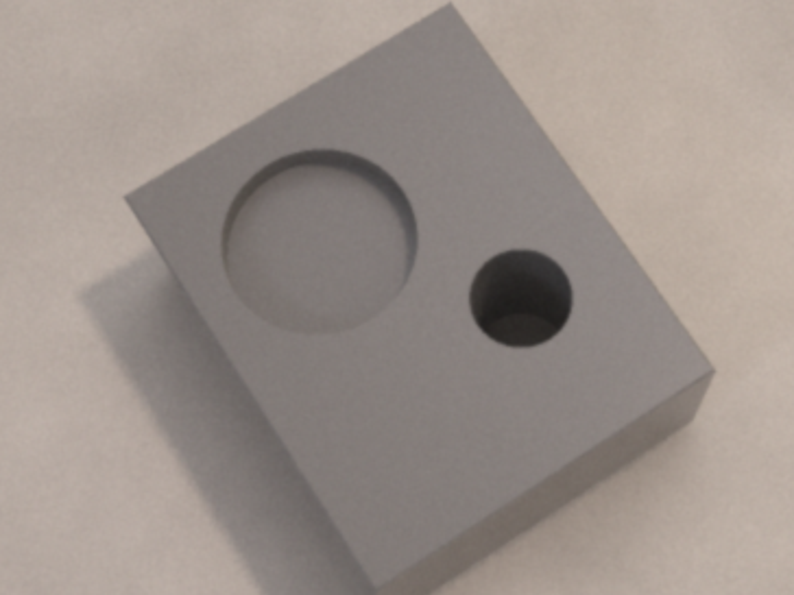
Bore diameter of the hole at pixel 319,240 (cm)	3.2 centimeters
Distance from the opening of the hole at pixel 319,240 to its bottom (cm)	0.5 centimeters
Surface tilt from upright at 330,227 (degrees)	90 degrees
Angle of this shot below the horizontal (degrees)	72 degrees
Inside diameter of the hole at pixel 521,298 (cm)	1.7 centimeters
